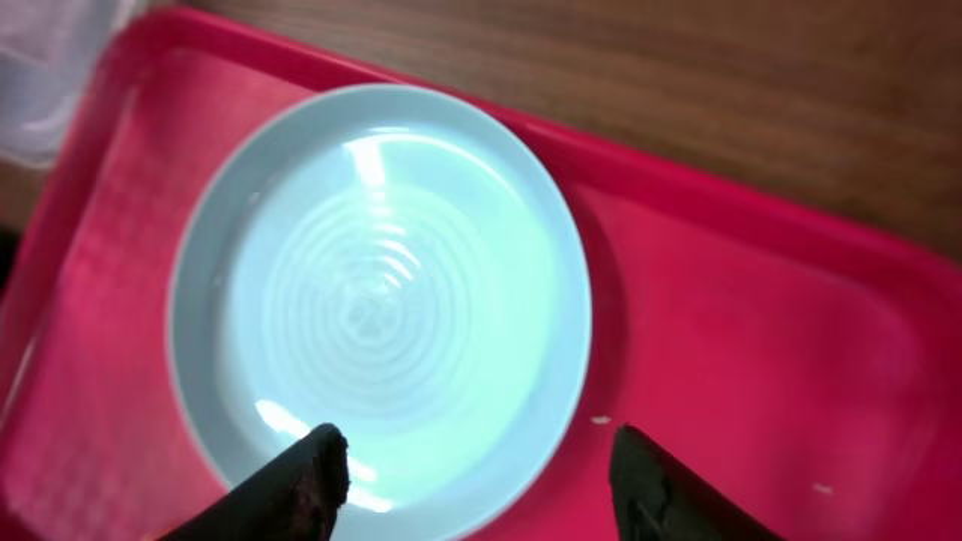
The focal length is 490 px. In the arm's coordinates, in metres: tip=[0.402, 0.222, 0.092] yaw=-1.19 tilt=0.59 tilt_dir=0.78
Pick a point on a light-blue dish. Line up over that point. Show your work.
Light-blue dish: at (379, 314)
Where the gripper would land: (537, 387)
Error right in the picture: about -0.068 m
Error up in the picture: about 0.026 m
Picture right, in the arm's axes = (cos(yaw), sin(yaw)) = (cos(-1.19), sin(-1.19)) = (0.372, -0.928)
Picture up, in the arm's axes = (-sin(yaw), cos(yaw)) = (0.928, 0.372)
Move = error right * picture right + error up * picture up = -0.068 * (0.372, -0.928) + 0.026 * (0.928, 0.372) = (-0.001, 0.073) m
New position = tip + move = (0.402, 0.222) + (-0.001, 0.073) = (0.401, 0.295) m
Distance to move = sqrt((-0.001)^2 + 0.073^2) = 0.073 m
Already lined up (within 0.02 m)? 0.073 >= 0.02, so no
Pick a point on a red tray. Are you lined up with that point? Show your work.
Red tray: at (776, 352)
Where the gripper would land: (537, 387)
Error right in the picture: about 0.083 m
Error up in the picture: about 0.014 m
Picture right, in the arm's axes = (cos(yaw), sin(yaw)) = (cos(-1.19), sin(-1.19)) = (0.372, -0.928)
Picture up, in the arm's axes = (-sin(yaw), cos(yaw)) = (0.928, 0.372)
Move = error right * picture right + error up * picture up = 0.083 * (0.372, -0.928) + 0.014 * (0.928, 0.372) = (0.044, -0.072) m
New position = tip + move = (0.402, 0.222) + (0.044, -0.072) = (0.446, 0.150) m
Distance to move = sqrt(0.044^2 + (-0.072)^2) = 0.084 m
Lined up (within 0.02 m)? 0.084 >= 0.02, so no
